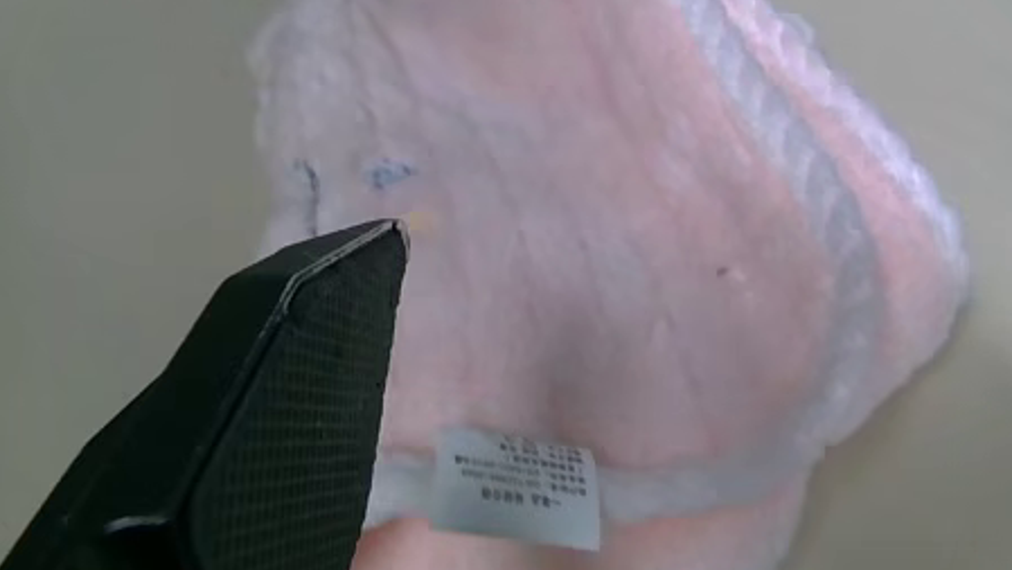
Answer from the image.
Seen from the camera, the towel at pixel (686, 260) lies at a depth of 20.5 centimetres.
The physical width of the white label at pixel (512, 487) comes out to 1.8 centimetres.
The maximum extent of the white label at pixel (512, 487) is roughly 3.0 centimetres.
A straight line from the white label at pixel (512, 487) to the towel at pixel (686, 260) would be 6.7 centimetres long.
